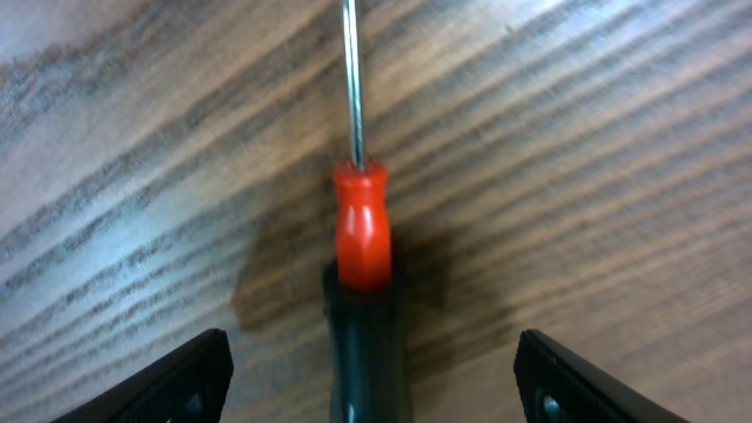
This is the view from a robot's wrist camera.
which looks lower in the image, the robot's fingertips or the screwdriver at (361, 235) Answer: The robot's fingertips are lower in the image.
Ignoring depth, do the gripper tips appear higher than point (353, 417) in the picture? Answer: Yes.
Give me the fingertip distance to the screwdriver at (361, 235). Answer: That's about 0.038 m.
